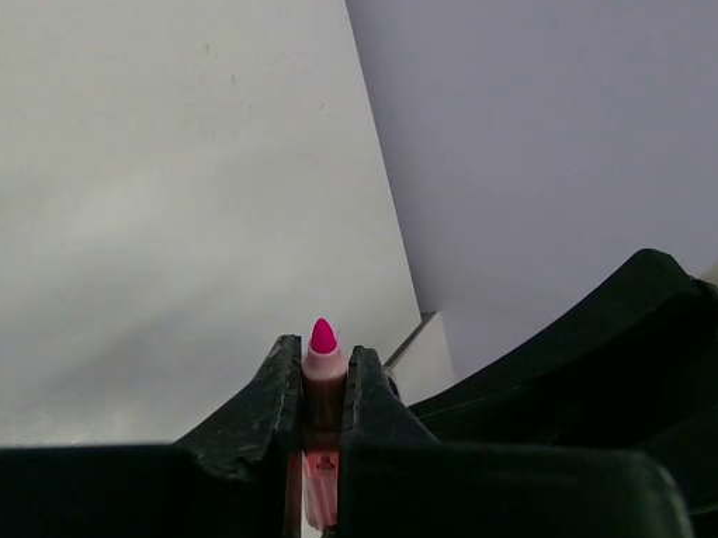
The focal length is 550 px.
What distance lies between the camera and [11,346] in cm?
32.6

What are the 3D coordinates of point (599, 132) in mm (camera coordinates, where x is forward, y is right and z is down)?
(693, 299, -169)

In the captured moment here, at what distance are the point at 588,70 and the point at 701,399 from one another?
0.624 meters

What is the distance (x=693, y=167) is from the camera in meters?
0.659

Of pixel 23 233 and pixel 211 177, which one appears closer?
pixel 23 233

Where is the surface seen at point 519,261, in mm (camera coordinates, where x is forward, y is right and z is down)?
(795, 230, -10)

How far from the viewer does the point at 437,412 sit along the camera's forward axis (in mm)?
166

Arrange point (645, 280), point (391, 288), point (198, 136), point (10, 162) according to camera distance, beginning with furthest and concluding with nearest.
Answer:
1. point (391, 288)
2. point (198, 136)
3. point (10, 162)
4. point (645, 280)

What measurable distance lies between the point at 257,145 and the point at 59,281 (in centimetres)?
24.9

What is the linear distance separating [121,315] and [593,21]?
60.9 cm

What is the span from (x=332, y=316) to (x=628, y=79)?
448 millimetres

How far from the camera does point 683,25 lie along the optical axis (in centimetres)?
62.0

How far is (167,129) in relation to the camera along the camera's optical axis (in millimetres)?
451

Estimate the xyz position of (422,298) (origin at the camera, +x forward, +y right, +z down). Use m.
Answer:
(0.887, 0.101, 0.048)

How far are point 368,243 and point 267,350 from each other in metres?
0.243

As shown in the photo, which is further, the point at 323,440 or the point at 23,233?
the point at 23,233

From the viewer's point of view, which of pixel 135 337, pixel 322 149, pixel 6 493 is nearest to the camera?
pixel 6 493

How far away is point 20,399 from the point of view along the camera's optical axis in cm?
32.8

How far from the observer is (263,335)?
0.527m

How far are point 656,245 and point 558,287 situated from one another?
136 millimetres

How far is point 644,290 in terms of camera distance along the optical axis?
156 mm

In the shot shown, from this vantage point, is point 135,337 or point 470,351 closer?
point 135,337

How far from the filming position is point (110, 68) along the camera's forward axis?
410 millimetres
